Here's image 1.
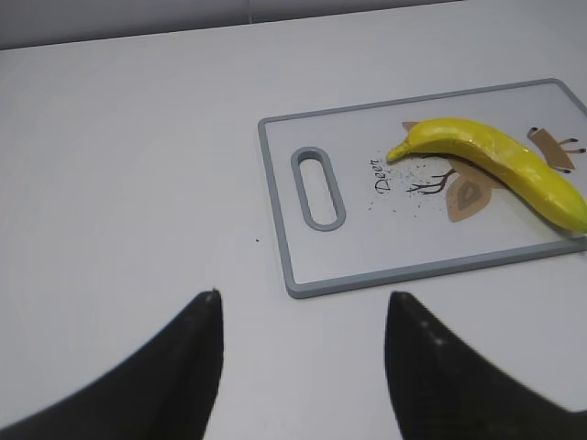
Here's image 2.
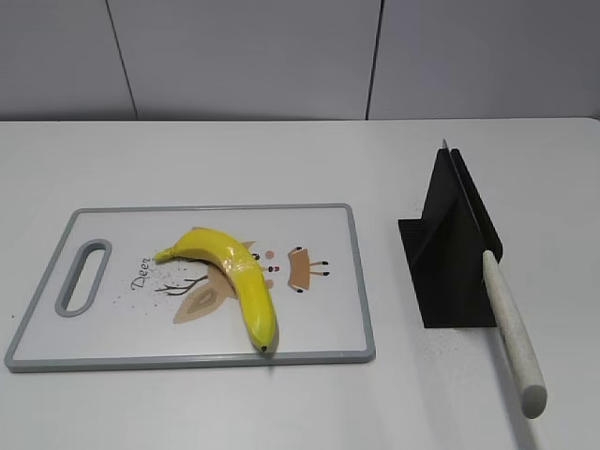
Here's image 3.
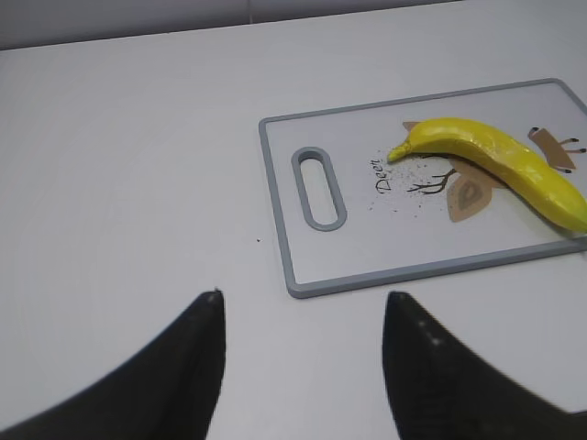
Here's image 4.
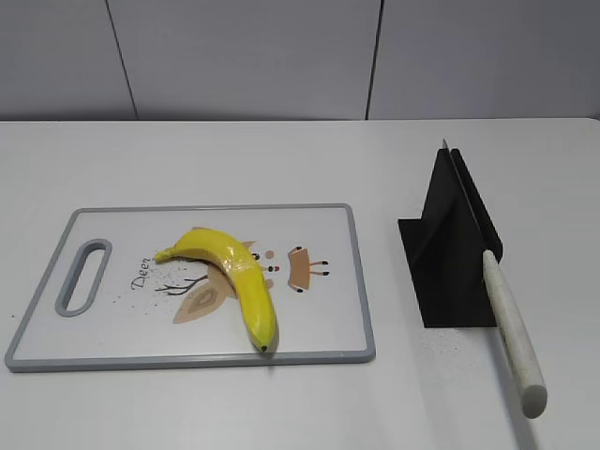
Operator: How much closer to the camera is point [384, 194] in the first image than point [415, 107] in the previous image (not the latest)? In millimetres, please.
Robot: 76
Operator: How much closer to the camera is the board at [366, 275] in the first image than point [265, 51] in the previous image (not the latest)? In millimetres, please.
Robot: 209
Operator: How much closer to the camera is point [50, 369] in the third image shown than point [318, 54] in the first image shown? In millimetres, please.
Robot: 233
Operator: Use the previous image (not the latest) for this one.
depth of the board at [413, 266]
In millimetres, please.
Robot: 367
